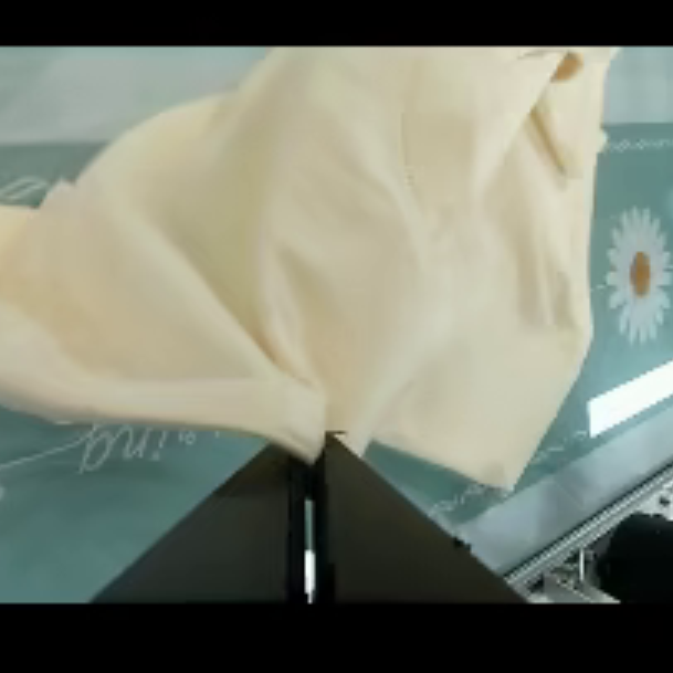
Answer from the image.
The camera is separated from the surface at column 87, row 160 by 0.349 meters.
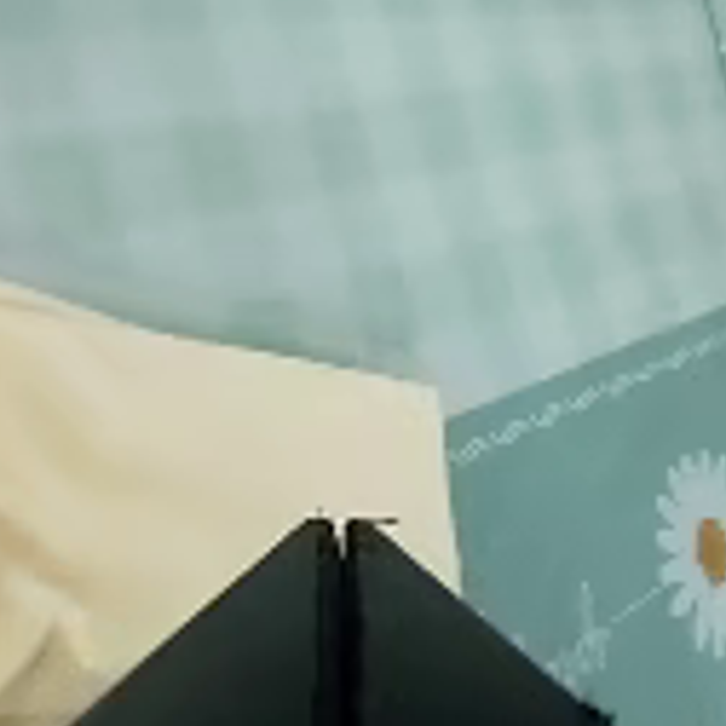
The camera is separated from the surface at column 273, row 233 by 0.592 meters.
